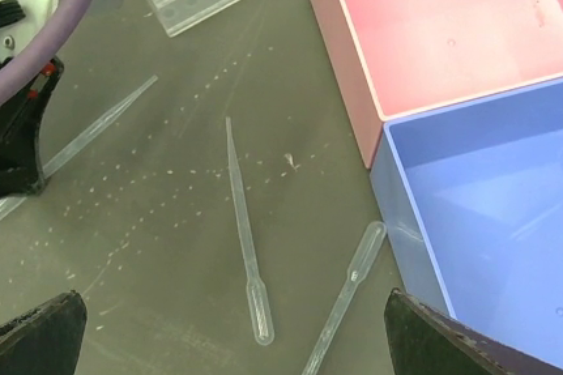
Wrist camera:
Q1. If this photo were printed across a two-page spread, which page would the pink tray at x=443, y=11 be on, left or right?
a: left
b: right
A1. b

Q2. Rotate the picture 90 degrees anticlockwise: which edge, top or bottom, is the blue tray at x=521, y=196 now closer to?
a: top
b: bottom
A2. a

